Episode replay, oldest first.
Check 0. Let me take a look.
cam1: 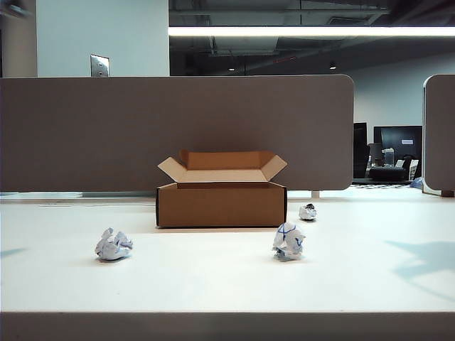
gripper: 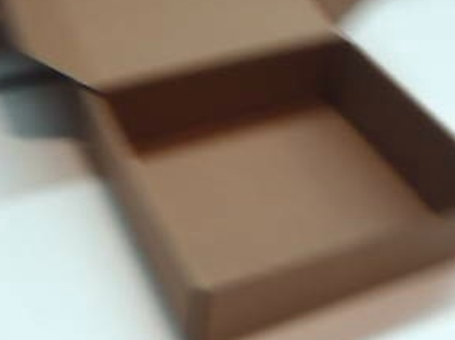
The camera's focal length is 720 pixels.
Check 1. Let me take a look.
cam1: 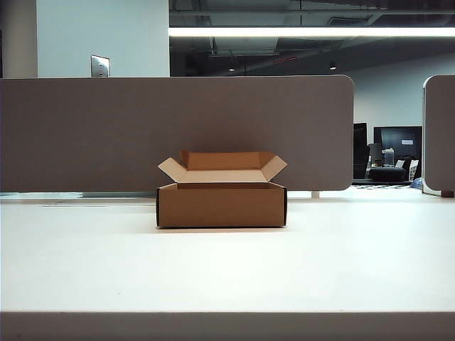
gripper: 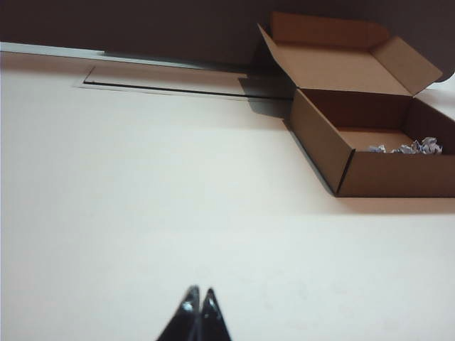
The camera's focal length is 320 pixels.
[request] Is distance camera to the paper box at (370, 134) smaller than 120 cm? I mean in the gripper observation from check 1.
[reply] yes
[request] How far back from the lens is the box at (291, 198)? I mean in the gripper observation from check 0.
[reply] 50.7 cm
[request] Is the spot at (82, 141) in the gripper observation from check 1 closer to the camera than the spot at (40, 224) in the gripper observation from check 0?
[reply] yes
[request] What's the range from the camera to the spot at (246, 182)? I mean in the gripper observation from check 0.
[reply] 51.4 cm
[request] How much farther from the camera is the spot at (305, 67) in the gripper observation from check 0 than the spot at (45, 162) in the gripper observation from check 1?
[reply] 20.0 cm
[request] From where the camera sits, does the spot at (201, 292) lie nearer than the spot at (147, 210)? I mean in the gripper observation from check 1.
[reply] yes
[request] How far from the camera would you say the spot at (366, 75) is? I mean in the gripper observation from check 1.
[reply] 55.9 cm
